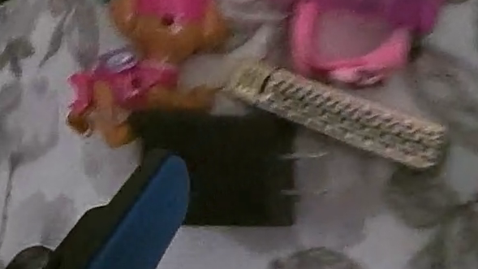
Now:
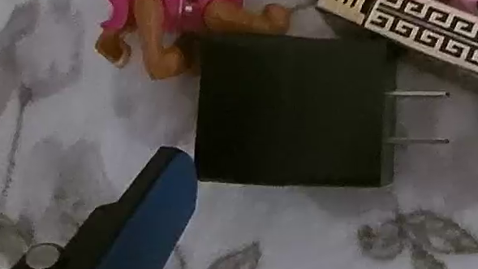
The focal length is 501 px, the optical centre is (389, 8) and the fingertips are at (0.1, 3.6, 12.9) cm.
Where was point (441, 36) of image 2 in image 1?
[316, 111]
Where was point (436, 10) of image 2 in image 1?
[314, 90]
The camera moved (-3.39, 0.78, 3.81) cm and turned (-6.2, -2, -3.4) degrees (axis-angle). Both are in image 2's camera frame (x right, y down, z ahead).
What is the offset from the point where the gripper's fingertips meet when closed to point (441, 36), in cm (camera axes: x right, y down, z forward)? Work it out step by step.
In image 1: (316, 111)
Lens distortion: small
Corrected for the turn = (316, 111) rotated by (6.2, 2, 3.4) degrees = (331, 51)
Parallax in x = 331 - 441 = -110 px
Pixels from centre = 331 - 389 = -58 px
Depth = (focal length × move right - pixels from centre × move ahead) / parallax = (501 × (-3.39) - (-58) × 3.81) / (-110) = (-1698.39 - (-220.98)) / (-110) = -1477.41 / (-110) = 13.4 cm
Right of the camera = (x - centre x) × depth / focal length = (441 - 389) × 13.4 / 501 = 1.4 cm
Down from the camera = (y - centre y) × depth / focal length = (36 - 8) × 13.4 / 501 = 0.7 cm
Offset = (right, down, depth) - fingertips = (1.4, 0.7, 13.4) - (0.1, 3.6, 12.9) = (1.3, -2.9, 0.5) cm
Between the fingers? no
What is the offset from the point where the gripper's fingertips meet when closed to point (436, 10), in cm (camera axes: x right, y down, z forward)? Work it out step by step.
In image 1: (314, 90)
Lens distortion: small
Corrected for the turn = (314, 90) rotated by (6.2, 2, 3.4) degrees = (329, 31)
Parallax in x = 329 - 436 = -107 px
Pixels from centre = 329 - 389 = -60 px
Depth = (focal length × move right - pixels from centre × move ahead) / parallax = (501 × (-3.39) - (-60) × 3.81) / (-107) = (-1698.39 - (-228.6)) / (-107) = -1469.79 / (-107) = 13.7 cm
Right of the camera = (x - centre x) × depth / focal length = (436 - 389) × 13.7 / 501 = 1.3 cm
Down from the camera = (y - centre y) × depth / focal length = (10 - 8) × 13.7 / 501 = 0.1 cm
Offset = (right, down, depth) - fingertips = (1.3, 0.1, 13.7) - (0.1, 3.6, 12.9) = (1.2, -3.5, 0.8) cm
Between the fingers? no
